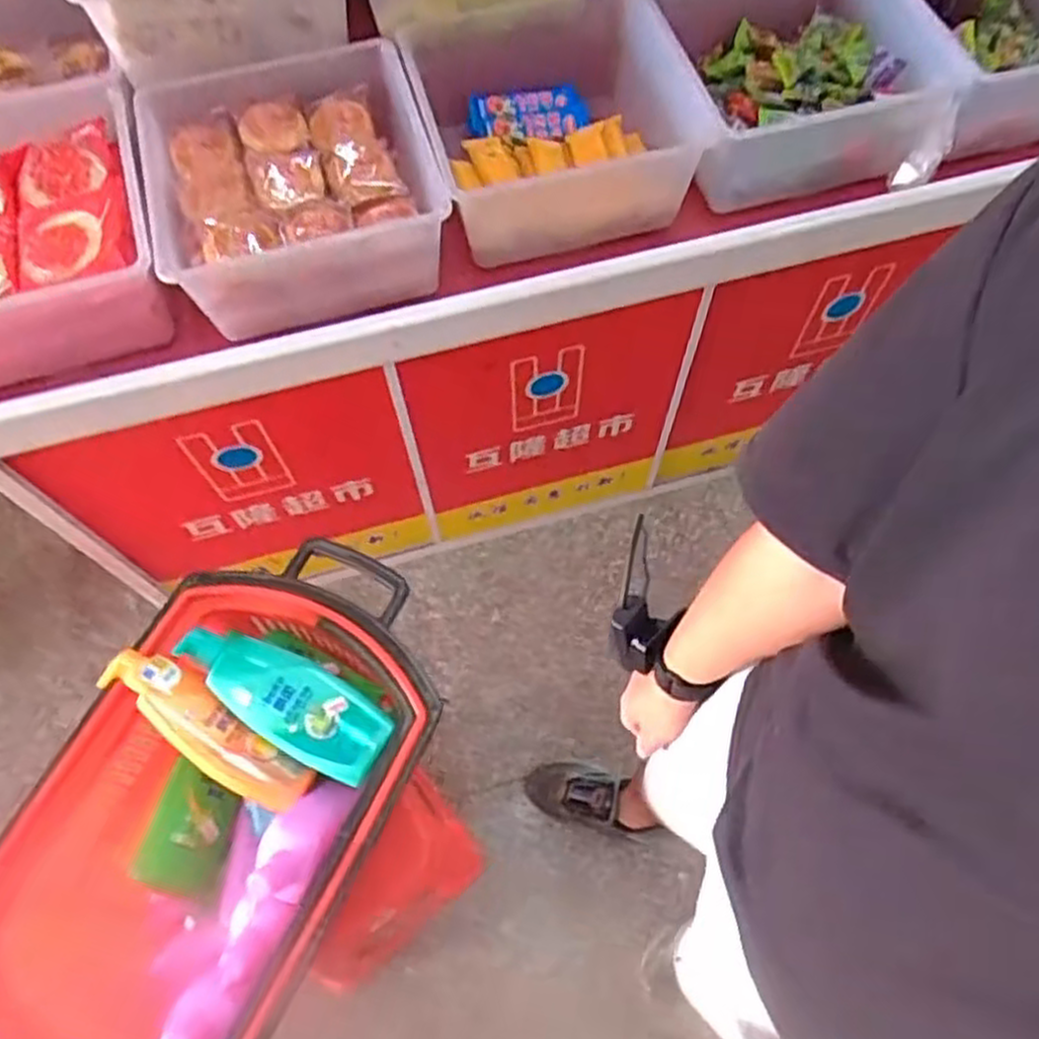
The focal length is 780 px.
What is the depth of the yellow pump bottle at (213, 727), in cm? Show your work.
Edges: (119, 653), (298, 801)
True size ≈ 26.5 cm
Size in the image = √((298 - 119)² + (801 - 653)²) = 232 px
Depth = focal length × true size / size in the image = 780 × 26.5 / 232 = 89.1 cm
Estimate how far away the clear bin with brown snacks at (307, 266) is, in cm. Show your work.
Edges: (152, 252), (450, 191)
True size ≈ 35.0 cm
Size in the image = √((450 - 152)² + (252 - 191)²) = 304 px
Depth = focal length × true size / size in the image = 780 × 35.0 / 304 = 89.8 cm
